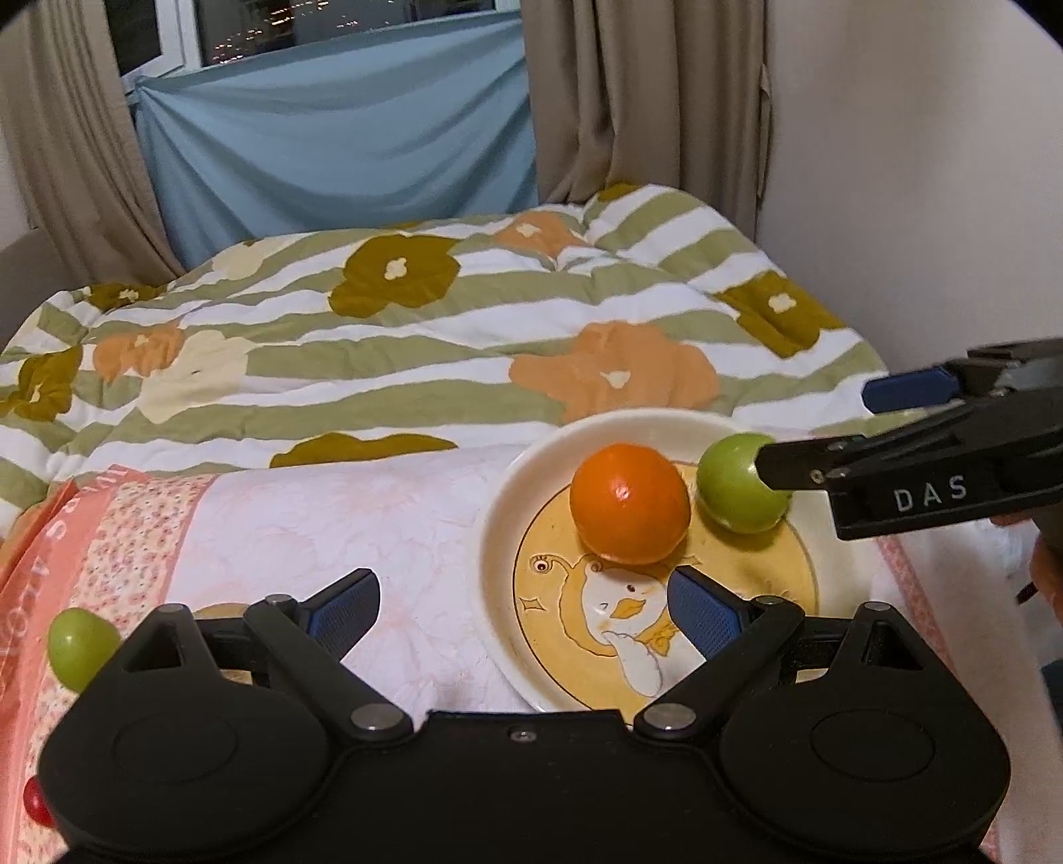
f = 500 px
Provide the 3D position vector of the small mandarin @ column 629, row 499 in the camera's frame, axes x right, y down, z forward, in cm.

[4.8, 1.7, 22.4]

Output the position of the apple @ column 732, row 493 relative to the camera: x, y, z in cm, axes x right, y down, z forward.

[10.4, 1.6, 23.4]

